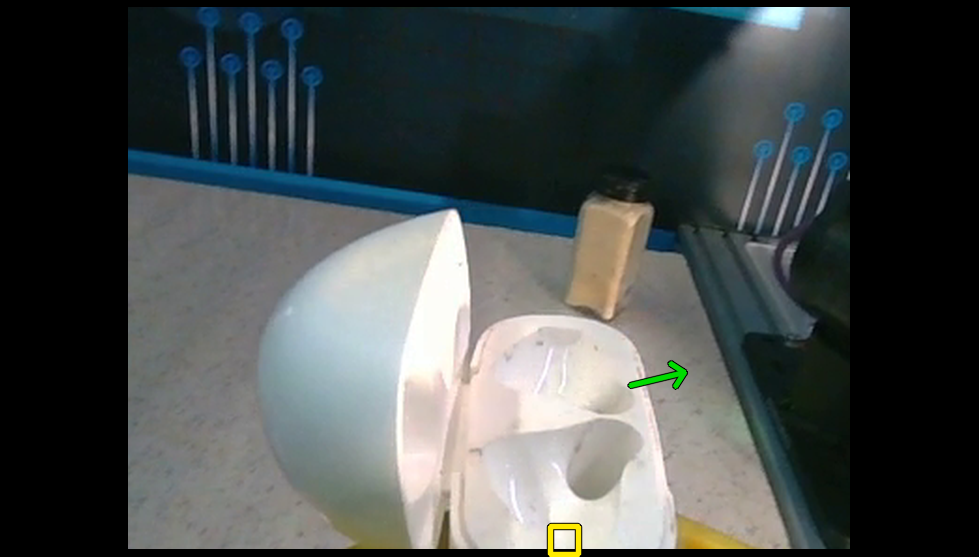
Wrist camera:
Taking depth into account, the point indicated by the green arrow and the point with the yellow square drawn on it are 440 mm apart.
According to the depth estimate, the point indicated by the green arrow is 478 mm from the camera.
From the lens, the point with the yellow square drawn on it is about 58 mm away.
